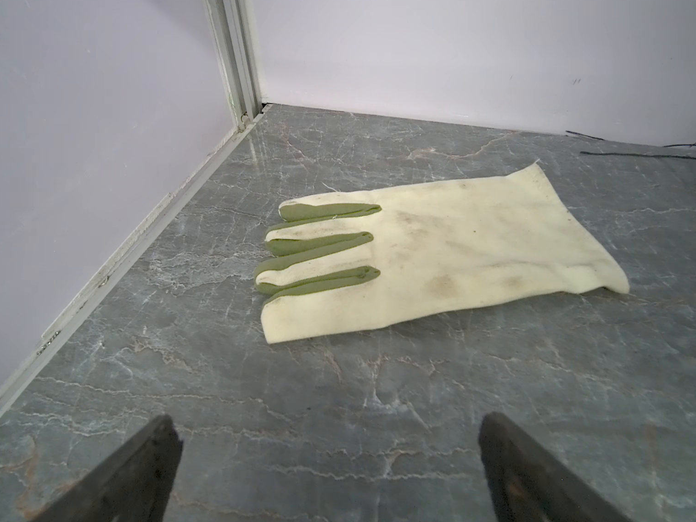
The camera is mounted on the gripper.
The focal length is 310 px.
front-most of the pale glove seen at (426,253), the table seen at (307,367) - the table
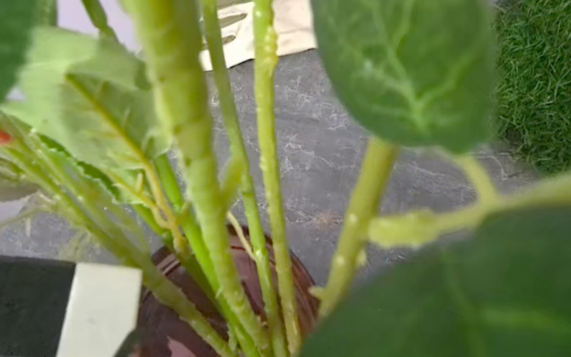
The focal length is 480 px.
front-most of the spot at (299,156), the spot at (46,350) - the spot at (46,350)
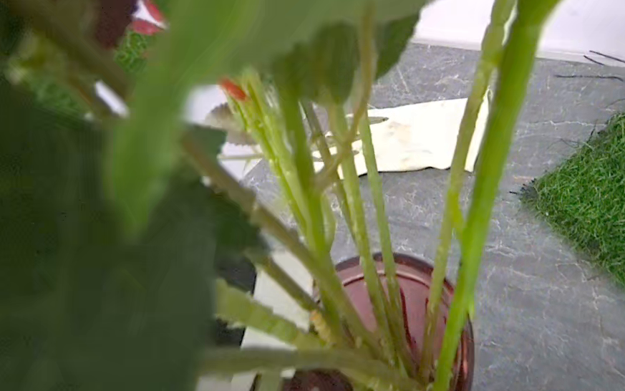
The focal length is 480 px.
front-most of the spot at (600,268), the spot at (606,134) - the spot at (600,268)
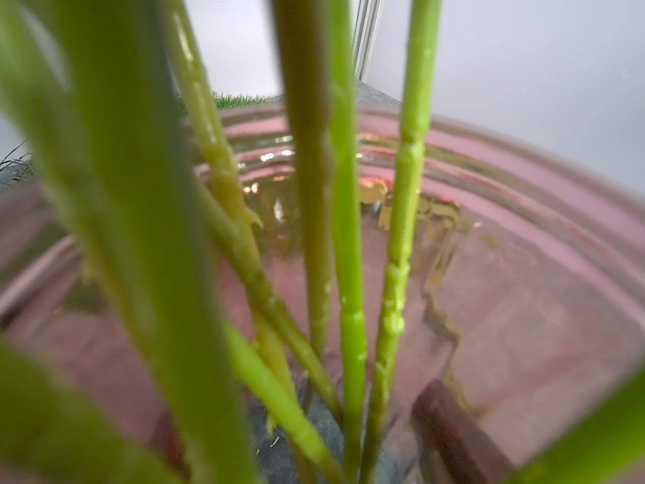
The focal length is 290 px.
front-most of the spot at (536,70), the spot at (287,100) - the spot at (287,100)
